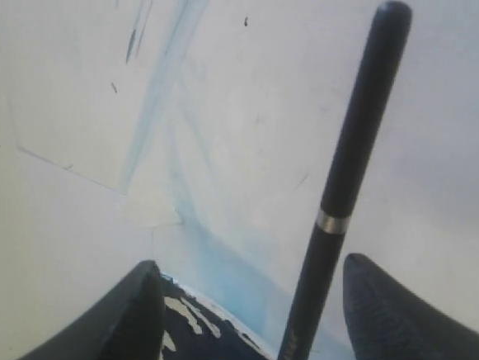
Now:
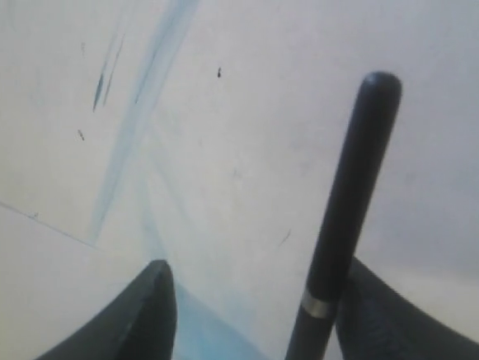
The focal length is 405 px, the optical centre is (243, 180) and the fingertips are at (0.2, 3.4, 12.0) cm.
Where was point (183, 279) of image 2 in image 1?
[206, 223]
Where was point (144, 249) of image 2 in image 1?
[171, 196]
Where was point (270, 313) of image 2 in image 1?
[284, 249]
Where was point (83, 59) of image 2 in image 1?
[117, 14]
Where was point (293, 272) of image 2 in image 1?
[308, 210]
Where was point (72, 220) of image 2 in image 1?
[105, 169]
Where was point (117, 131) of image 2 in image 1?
[148, 82]
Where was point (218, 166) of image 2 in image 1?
[241, 112]
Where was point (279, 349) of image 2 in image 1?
[292, 281]
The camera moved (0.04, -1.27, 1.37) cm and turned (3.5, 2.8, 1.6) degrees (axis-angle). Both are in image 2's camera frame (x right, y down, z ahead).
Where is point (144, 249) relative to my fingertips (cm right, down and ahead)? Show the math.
In image 1: (171, 196)
Lens distortion: small
Corrected for the turn = (171, 196) rotated by (-3.5, -2.8, -1.6) degrees = (151, 223)
Parallax in y = 223 - 249 = -26 px
Pixels from centre = 223 - 180 = 43 px
Depth = (focal length * move down - pixels from centre * move ahead) / parallax = (405 * (-1.27) - 43 * 1.37) / (-26) = (-514.35 - 58.91) / (-26) = -573.26 / (-26) = 22.0 cm
Right of the camera = (x - centre x) * depth / focal length = (144 - 243) * 22.0 / 405 = -5.4 cm
Down from the camera = (y - centre y) * depth / focal length = (249 - 180) * 22.0 / 405 = 3.7 cm
From the fingertips = (right, down, depth) - fingertips = (-5.4, 3.7, 22.0) - (0.2, 3.4, 12.0) = (-5.6, 0.3, 10.0) cm
Between the fingers? no
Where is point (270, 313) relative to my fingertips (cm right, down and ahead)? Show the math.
In image 1: (284, 249)
Lens distortion: small
Corrected for the turn = (284, 249) rotated by (-3.5, -2.8, -1.6) degrees = (267, 274)
Parallax in y = 274 - 313 = -39 px
Pixels from centre = 274 - 180 = 94 px
Depth = (focal length * move down - pixels from centre * move ahead) / parallax = (405 * (-1.27) - 94 * 1.37) / (-39) = (-514.35 - 128.78) / (-39) = -643.13 / (-39) = 16.5 cm
Right of the camera = (x - centre x) * depth / focal length = (270 - 243) * 16.5 / 405 = 1.1 cm
Down from the camera = (y - centre y) * depth / focal length = (313 - 180) * 16.5 / 405 = 5.4 cm
From the fingertips = (right, down, depth) - fingertips = (1.1, 5.4, 16.5) - (0.2, 3.4, 12.0) = (0.9, 2.0, 4.5) cm
Between the fingers? no
